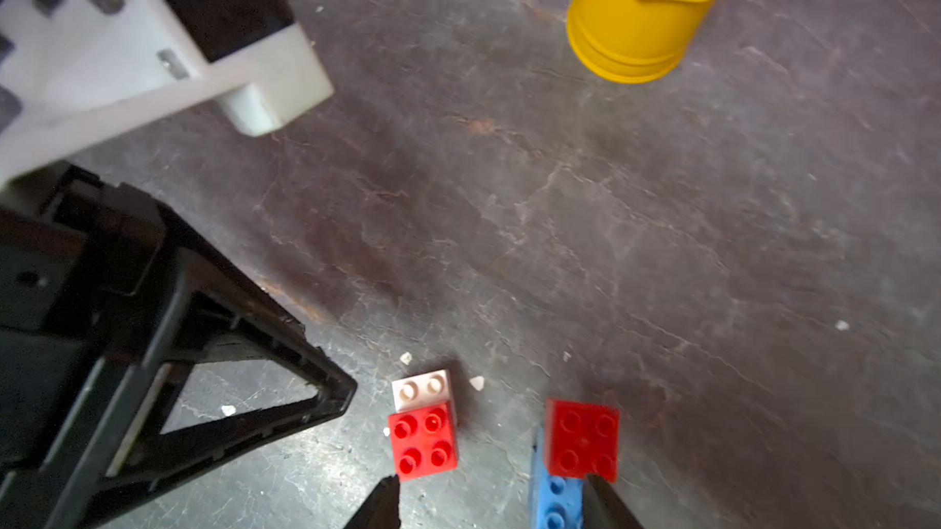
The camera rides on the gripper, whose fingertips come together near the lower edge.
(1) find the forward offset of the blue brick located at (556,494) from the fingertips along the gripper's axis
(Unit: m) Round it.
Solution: 0.05 m
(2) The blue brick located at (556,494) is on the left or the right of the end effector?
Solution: right
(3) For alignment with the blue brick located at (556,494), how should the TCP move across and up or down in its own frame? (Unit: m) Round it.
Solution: right: 0.03 m, down: 0.07 m
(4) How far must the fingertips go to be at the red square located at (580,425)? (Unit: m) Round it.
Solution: 0.08 m
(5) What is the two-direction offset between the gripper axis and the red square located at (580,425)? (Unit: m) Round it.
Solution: right: 0.04 m, down: 0.03 m
